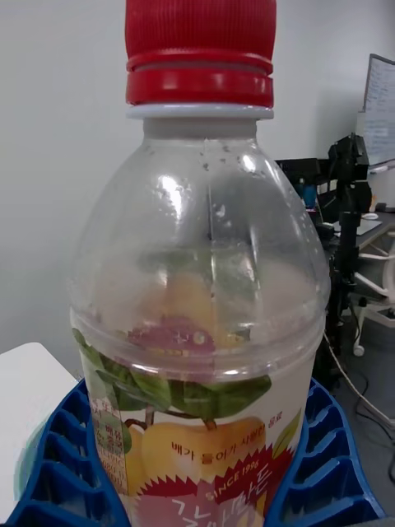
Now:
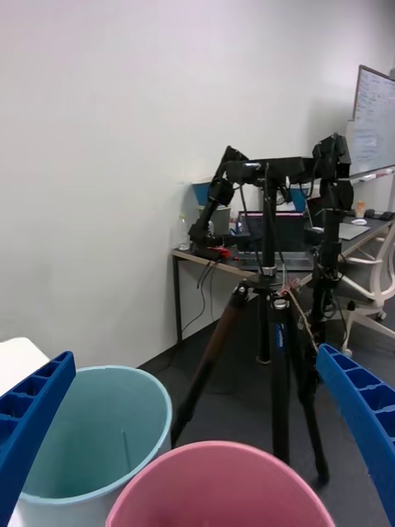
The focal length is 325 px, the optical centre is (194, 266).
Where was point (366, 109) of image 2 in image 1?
[377, 100]
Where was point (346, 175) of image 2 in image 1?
[364, 177]
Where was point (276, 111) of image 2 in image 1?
[285, 104]
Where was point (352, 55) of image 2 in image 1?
[363, 44]
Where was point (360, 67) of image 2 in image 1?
[371, 56]
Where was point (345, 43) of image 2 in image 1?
[355, 31]
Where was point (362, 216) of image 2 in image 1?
[373, 210]
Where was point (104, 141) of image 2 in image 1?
[112, 140]
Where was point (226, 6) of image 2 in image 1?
out of view
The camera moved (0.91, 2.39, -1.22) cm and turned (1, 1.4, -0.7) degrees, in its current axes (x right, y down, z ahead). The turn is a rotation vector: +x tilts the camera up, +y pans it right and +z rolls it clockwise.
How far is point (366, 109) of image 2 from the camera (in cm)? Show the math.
In image 1: (377, 100)
Lens distortion: too large to triangulate
Estimated depth: about 283.2 cm
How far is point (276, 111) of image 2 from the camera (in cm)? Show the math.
In image 1: (285, 104)
Lens distortion: small
Corrected for the turn = (285, 104) rotated by (-1, -1.4, 0.7) degrees = (278, 113)
Disparity in x = 278 - 276 = 2 px, too small to triangulate
Estimated depth: about 225.0 cm
